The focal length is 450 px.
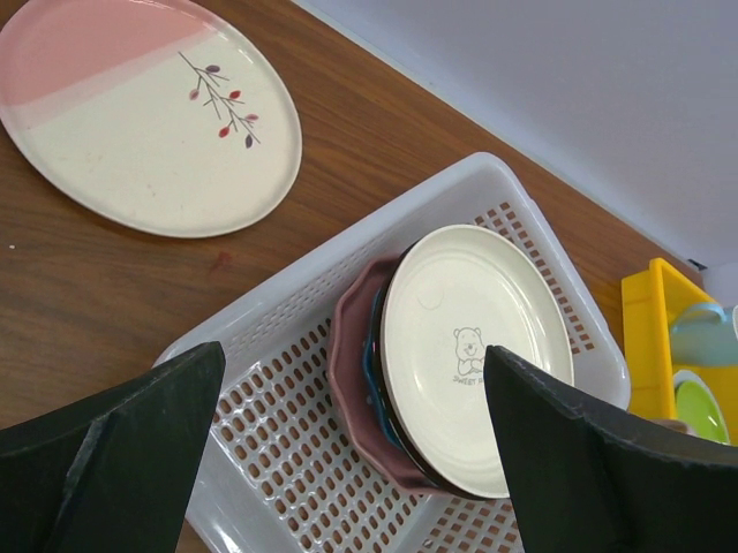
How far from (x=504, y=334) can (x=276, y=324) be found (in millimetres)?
189

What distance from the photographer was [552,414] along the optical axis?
0.092 meters

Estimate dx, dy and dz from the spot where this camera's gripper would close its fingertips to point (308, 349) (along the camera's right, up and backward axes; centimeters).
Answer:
(-4.5, -3.0, -20.5)

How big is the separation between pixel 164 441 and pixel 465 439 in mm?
249

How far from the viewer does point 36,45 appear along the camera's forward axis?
29.5cm

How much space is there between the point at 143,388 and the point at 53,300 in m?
0.225

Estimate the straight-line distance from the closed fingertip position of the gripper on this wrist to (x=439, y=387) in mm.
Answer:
185

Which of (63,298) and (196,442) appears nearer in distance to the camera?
(196,442)

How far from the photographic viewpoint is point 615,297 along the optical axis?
0.647m

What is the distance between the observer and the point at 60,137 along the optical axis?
290 millimetres

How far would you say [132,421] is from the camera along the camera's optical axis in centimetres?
9.2

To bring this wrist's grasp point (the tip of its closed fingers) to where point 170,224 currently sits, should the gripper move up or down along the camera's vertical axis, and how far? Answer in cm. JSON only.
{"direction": "up", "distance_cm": 6.4}

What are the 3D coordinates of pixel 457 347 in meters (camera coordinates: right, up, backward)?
(0.061, -0.051, -0.340)

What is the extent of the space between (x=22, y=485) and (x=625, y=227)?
0.816 m

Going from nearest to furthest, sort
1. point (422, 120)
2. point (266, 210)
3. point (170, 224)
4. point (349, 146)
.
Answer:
point (170, 224), point (266, 210), point (349, 146), point (422, 120)

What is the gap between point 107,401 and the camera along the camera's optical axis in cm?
9.3

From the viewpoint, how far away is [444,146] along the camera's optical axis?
52.4cm

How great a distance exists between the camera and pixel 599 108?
22.43 inches

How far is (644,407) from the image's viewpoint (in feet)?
1.844

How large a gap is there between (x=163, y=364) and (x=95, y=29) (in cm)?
32.2

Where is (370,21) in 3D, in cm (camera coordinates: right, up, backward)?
(-0.6, 28.9, -49.7)

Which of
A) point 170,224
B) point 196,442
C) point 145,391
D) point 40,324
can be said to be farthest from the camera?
point 170,224

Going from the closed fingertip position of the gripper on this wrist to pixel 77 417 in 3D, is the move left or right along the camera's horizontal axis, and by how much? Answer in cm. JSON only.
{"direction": "left", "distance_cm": 4.9}

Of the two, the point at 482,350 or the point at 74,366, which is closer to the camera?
the point at 74,366

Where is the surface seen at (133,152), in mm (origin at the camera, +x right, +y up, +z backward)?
(-172, 90, -314)

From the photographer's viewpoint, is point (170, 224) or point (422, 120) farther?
point (422, 120)

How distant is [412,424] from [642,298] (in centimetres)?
49.4
